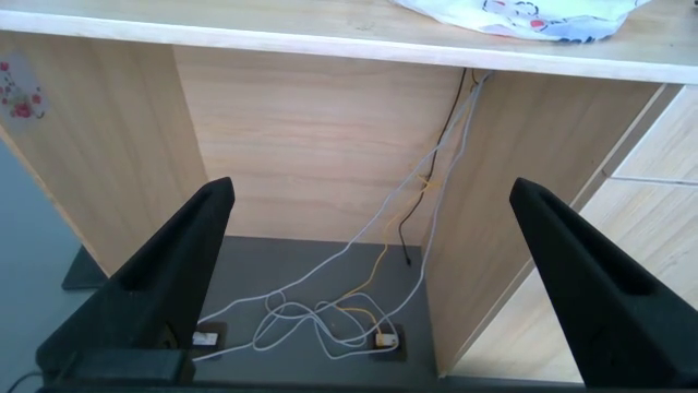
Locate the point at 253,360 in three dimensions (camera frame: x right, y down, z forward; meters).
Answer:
(-0.272, 0.438, 1.090)

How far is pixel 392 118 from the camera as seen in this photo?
38.58 inches

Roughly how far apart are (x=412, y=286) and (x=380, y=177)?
39.8 cm

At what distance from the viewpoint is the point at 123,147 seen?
713 millimetres

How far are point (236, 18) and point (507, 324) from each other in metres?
0.761

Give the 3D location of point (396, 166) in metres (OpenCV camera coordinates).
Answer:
(0.146, -0.128, 1.097)

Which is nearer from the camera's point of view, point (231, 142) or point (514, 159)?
point (514, 159)

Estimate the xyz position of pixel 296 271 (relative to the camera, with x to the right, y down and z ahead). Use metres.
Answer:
(-0.174, 0.209, 1.269)

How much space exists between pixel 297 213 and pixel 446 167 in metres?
0.510

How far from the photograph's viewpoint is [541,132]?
632 millimetres

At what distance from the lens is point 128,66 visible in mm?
702

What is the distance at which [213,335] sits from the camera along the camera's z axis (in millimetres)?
1113

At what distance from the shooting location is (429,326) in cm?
118.1

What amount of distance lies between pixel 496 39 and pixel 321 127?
25.95 inches

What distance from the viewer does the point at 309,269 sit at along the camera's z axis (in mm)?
1278

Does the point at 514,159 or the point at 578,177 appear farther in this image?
the point at 514,159

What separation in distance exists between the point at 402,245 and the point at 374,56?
103.9 cm

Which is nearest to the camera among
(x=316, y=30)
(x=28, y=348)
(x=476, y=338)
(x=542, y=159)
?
(x=316, y=30)

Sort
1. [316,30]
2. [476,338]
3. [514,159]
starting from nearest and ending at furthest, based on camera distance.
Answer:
1. [316,30]
2. [514,159]
3. [476,338]

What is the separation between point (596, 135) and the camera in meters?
0.502

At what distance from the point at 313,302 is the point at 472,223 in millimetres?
577

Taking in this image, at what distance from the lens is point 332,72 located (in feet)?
2.912

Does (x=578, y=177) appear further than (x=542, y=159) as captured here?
No
